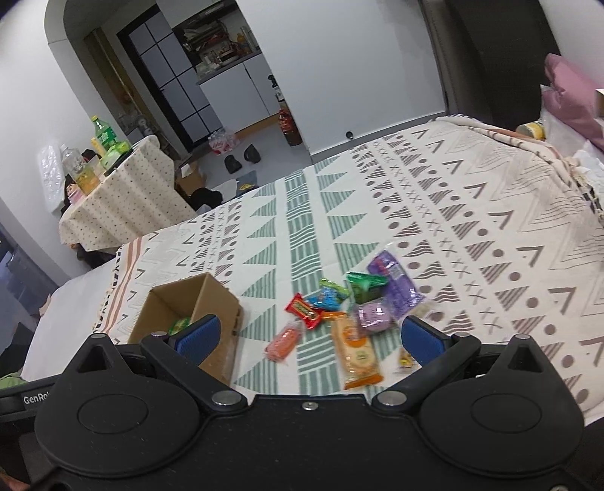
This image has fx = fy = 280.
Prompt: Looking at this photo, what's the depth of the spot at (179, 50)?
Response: 2324 mm.

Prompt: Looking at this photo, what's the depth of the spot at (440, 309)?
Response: 321 mm.

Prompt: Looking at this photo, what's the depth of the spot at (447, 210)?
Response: 423 mm.

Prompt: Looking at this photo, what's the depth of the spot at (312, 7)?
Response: 1049 mm.

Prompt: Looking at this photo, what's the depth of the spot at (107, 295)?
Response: 720 mm.

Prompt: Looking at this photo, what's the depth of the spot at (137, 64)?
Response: 2307 mm.

